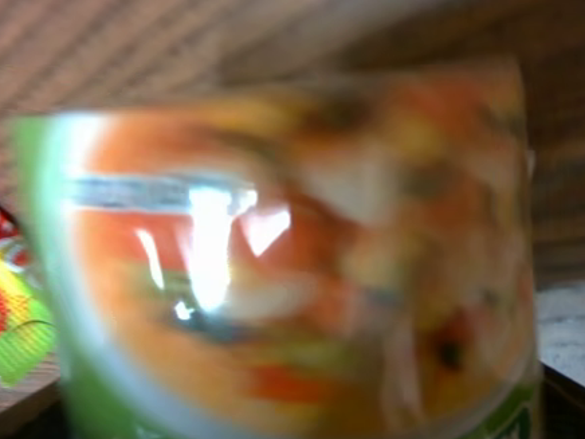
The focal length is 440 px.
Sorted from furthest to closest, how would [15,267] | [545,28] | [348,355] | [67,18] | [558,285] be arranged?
[15,267] > [67,18] > [558,285] > [545,28] > [348,355]

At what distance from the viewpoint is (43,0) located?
12.0 centimetres

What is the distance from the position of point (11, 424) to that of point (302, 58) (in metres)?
0.086

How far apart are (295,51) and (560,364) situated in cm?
10.2

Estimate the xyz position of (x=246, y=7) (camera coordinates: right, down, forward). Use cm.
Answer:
(-1.0, -4.8, 9.8)

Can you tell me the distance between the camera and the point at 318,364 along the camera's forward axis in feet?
0.182

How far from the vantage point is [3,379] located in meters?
0.155

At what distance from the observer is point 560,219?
92mm

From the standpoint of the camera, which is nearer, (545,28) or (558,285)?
(545,28)

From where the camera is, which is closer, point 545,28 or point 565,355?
point 545,28

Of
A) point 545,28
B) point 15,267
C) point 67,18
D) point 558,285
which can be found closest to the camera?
point 545,28

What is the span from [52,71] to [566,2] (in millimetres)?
132

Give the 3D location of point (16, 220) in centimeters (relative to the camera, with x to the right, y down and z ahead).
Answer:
(-10.6, 0.1, 17.1)

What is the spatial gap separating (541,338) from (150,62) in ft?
0.404

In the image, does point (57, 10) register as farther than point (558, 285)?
Yes

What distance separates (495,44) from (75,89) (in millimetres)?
113

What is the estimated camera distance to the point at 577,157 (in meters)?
0.085

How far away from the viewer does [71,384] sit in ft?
0.218

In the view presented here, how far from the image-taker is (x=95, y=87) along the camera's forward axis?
0.126 meters

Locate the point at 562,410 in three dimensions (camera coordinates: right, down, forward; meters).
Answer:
(0.046, 0.032, 0.071)

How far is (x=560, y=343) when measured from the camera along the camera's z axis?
105 millimetres

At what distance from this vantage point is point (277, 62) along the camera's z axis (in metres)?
0.101
